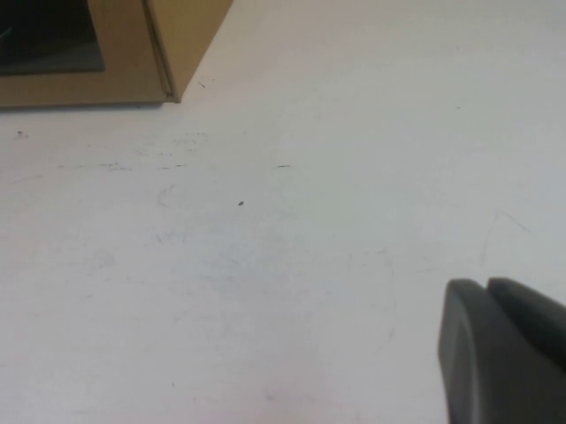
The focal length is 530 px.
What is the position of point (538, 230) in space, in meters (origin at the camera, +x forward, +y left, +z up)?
(0.315, -0.154, -0.004)

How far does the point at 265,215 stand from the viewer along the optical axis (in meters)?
0.35

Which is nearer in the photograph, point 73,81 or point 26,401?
point 26,401

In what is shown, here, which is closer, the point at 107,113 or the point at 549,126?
the point at 549,126

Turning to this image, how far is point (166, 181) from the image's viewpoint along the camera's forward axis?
0.40m

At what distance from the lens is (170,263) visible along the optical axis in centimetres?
33.0

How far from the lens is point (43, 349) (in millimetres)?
292

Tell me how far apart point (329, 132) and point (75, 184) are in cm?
20.0

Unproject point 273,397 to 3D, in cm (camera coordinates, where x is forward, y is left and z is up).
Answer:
(25.3, 0.1, -8.3)

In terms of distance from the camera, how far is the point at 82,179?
1.347 ft

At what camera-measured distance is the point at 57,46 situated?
46.7 cm

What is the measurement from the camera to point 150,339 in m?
0.29

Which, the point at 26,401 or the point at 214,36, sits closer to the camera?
the point at 26,401

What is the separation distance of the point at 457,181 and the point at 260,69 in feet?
0.80

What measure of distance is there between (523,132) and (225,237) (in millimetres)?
231

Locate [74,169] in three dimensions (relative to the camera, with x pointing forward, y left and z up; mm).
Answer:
(423, 158, 43)

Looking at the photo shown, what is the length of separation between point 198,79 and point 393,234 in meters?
0.28

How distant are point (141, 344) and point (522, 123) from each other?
0.31 metres

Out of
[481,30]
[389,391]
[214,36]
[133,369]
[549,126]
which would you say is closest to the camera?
[389,391]

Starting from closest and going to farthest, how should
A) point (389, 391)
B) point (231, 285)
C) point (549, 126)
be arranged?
point (389, 391)
point (231, 285)
point (549, 126)

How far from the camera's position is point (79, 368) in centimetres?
27.9

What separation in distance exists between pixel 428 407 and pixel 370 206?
14.4 cm

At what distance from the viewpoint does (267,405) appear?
9.86 inches
